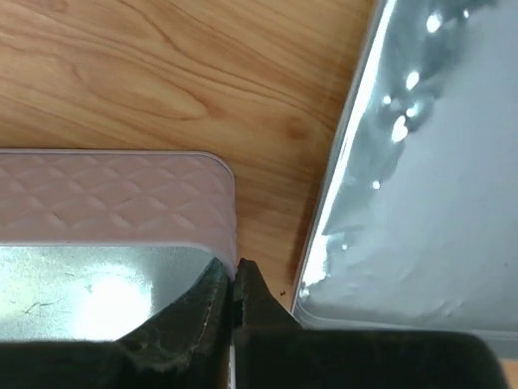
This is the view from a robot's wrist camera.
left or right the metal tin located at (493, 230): right
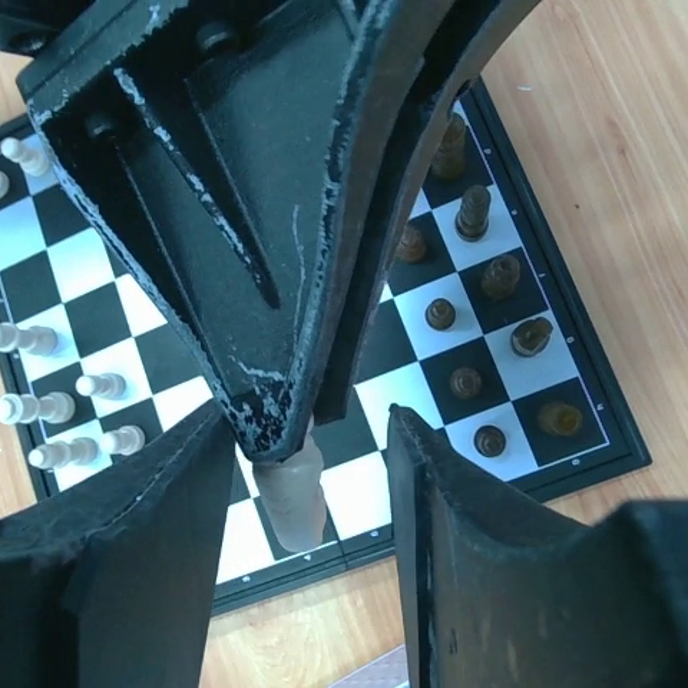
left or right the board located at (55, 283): left
